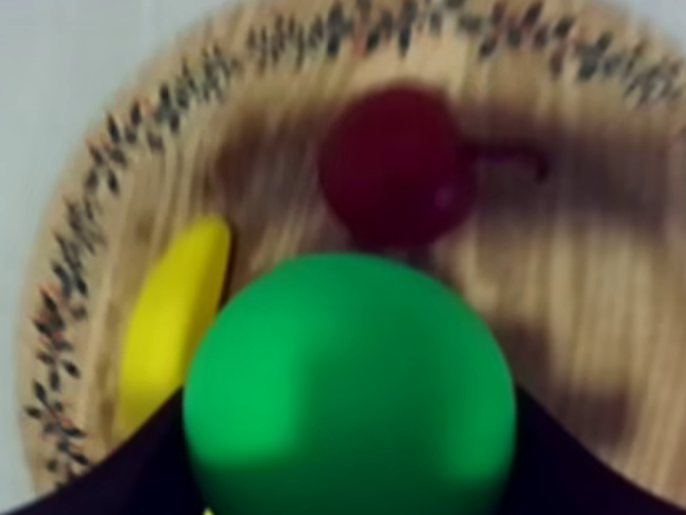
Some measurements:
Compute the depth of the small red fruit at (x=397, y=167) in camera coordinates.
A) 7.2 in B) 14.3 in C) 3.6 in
A) 7.2 in
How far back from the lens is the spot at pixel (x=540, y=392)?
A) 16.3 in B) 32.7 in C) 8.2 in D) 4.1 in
C) 8.2 in
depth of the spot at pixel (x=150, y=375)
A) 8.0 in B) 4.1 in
A) 8.0 in
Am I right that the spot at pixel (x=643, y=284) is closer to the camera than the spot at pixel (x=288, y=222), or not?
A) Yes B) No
A) Yes
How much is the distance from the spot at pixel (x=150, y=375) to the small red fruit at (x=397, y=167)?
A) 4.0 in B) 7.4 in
A) 4.0 in
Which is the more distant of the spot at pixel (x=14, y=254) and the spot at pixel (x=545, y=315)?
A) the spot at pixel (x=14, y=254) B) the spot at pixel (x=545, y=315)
A) the spot at pixel (x=14, y=254)
